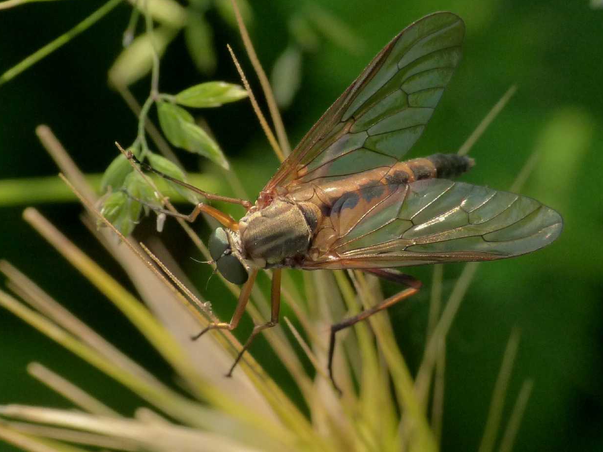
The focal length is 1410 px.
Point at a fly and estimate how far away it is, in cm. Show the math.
Pixel: (374, 187)
Edges: (198, 335), (466, 156)
Span in the image = √((466 - 198)² + (335 - 156)²) = 322 px
Real span ≈ 1.3 cm
Depth = focal length × real span / span in the image = 1410 × 1.3 / 322 = 5.7 cm
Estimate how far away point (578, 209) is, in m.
0.08
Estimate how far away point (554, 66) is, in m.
0.08
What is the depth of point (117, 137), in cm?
7.2
